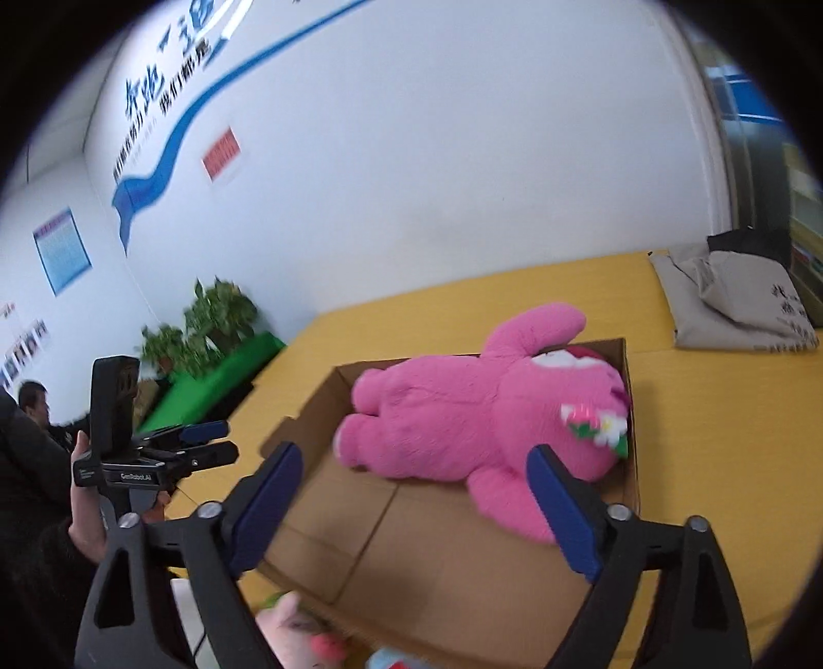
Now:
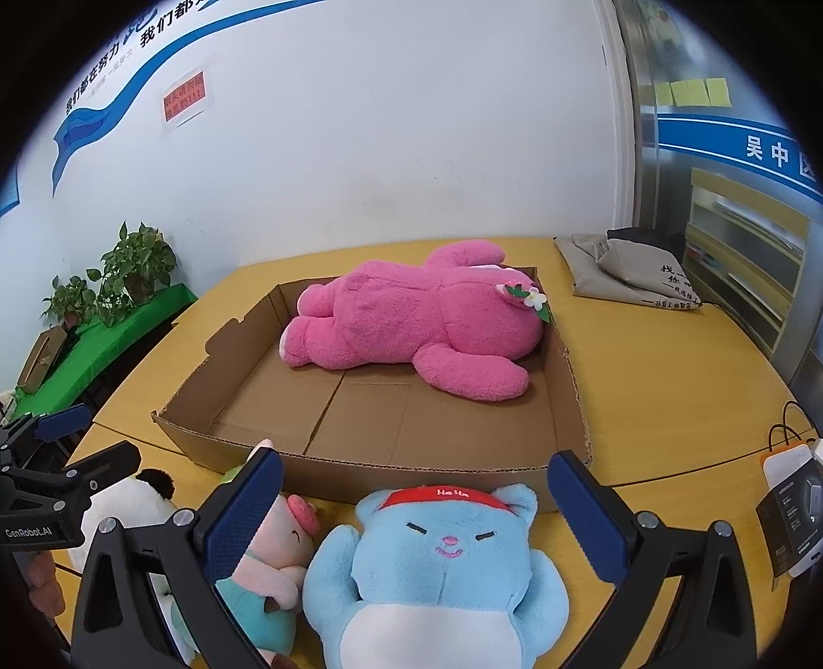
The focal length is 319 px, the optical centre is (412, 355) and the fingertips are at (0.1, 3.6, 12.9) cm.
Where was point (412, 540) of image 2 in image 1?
out of view
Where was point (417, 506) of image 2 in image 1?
out of view
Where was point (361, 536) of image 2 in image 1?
out of view
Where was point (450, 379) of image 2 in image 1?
[504, 514]
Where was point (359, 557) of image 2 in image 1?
out of view
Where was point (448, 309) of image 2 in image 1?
[501, 435]
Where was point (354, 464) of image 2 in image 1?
[380, 629]
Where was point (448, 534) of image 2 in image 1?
out of view
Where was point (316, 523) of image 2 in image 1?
[344, 654]
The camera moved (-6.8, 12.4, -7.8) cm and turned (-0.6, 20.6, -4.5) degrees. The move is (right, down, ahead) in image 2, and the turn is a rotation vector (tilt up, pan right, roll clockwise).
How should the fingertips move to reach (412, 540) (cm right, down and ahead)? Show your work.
Same point in image 1: out of view, so can't triangulate
Estimated depth: about 15.9 cm
Right of the camera: about 0.0 cm
Down from the camera: about 10.5 cm
Offset = (right, down, depth) - fingertips = (0.0, 10.5, 15.9) - (0.1, 3.6, 12.9) = (-0.1, 6.9, 3.0) cm
If I closed now, would that point be between the fingertips? no
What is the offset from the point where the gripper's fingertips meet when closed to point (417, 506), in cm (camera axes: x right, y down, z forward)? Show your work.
Same point in image 1: out of view, so can't triangulate
Estimated depth: about 18.2 cm
Right of the camera: about 0.3 cm
Down from the camera: about 9.3 cm
Offset = (right, down, depth) - fingertips = (0.3, 9.3, 18.2) - (0.1, 3.6, 12.9) = (0.2, 5.7, 5.3) cm
If I closed now, would that point be between the fingertips? no
